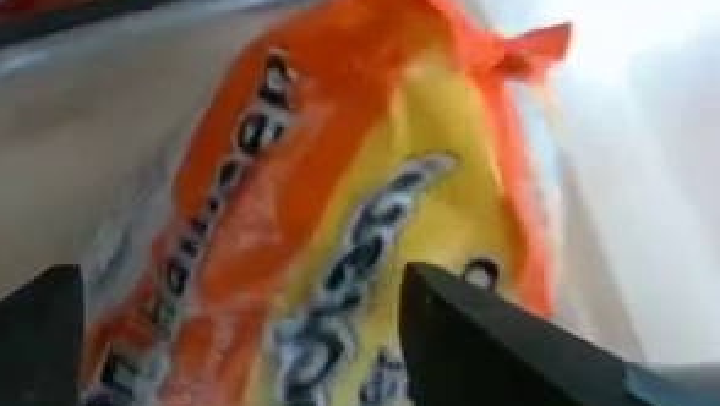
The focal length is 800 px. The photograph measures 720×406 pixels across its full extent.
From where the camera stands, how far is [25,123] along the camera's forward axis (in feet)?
0.487

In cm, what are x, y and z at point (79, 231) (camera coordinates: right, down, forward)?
(-5.5, 0.6, 15.1)

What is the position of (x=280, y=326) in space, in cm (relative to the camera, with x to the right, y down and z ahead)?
(-1.1, 1.7, 10.9)

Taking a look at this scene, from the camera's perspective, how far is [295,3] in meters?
0.179

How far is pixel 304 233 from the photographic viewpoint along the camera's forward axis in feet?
0.342

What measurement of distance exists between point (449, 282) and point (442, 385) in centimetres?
1.3

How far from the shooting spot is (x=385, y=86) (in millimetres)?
101

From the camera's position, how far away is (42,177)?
0.489ft

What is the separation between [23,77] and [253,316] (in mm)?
78

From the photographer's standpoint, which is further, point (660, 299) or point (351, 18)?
point (660, 299)

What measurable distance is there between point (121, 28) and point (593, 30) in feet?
0.399

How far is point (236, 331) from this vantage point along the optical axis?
0.352ft

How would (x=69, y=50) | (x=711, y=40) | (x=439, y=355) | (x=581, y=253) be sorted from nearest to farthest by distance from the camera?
(x=439, y=355) → (x=69, y=50) → (x=581, y=253) → (x=711, y=40)

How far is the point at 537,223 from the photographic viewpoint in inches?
4.98

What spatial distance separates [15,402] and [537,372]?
49mm

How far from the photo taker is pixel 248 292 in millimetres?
106

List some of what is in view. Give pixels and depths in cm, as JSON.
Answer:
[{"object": "orange packet", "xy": [314, 275], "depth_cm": 10.8}]

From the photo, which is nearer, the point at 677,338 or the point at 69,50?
the point at 69,50
